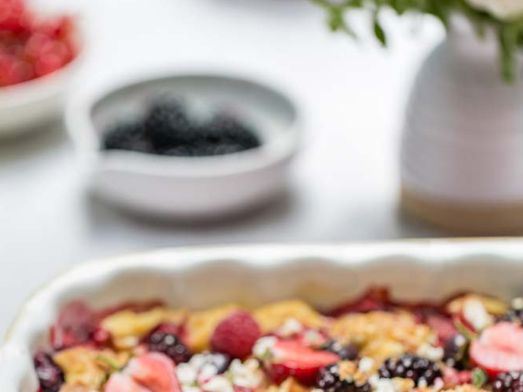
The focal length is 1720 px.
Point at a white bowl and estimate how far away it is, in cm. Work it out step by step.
Pixel: (184, 172)
Endpoints: (77, 150), (297, 147)
Size in the image = sqrt((297 - 77)^2 + (150 - 147)^2) = 220 px
True size: about 11.6 cm
Depth = focal length * true size / size in the image = 1720 * 11.6 / 220 = 90.7 cm
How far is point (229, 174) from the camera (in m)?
0.887
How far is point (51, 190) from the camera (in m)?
0.957
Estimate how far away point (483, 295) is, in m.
0.748
